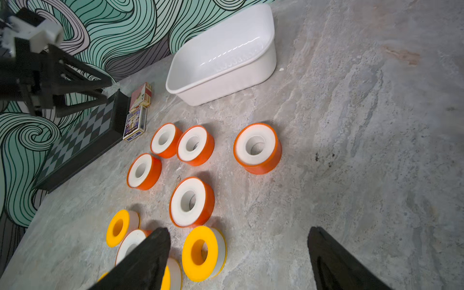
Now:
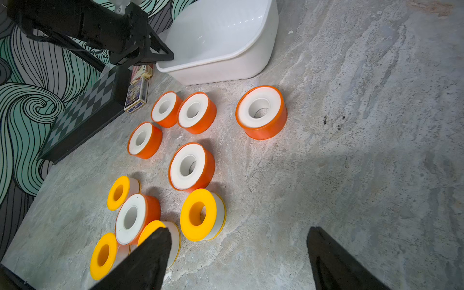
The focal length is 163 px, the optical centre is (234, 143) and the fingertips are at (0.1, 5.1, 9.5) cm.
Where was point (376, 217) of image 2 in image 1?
[368, 255]
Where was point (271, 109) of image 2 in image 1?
[267, 146]
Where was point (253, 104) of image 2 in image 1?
[249, 140]
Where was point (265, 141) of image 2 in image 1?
[262, 176]
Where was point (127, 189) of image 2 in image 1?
[128, 224]
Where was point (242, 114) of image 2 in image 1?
[240, 150]
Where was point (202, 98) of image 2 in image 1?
[200, 132]
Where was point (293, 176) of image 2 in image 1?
[290, 212]
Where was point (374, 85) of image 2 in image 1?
[359, 125]
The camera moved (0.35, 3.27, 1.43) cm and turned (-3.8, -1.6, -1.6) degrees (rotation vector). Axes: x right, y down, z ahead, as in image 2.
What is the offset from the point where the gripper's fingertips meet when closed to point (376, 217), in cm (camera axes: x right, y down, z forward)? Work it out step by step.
In image 1: (368, 255)
Lens distortion: small, but non-square pixels can throw off triangulation
Estimated depth: about 14.8 cm
Right of the camera: about 12.9 cm
Down from the camera: about 6.3 cm
Offset = (right, down, depth) - fingertips = (12.9, 6.3, 14.8) - (0.1, 5.1, 9.5) = (12.8, 1.2, 5.3) cm
Would closing now pinch that exact spot? no
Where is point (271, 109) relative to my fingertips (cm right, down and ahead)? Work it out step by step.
In image 1: (267, 146)
Lens distortion: small, but non-square pixels can throw off triangulation
Estimated depth: about 21.3 cm
Right of the camera: about 4.9 cm
Down from the camera: about -4.2 cm
Offset = (right, down, depth) - fingertips = (4.9, -4.2, 21.3) - (0.1, 5.1, 9.5) = (4.8, -9.3, 11.8) cm
Would closing now pinch that exact spot? no
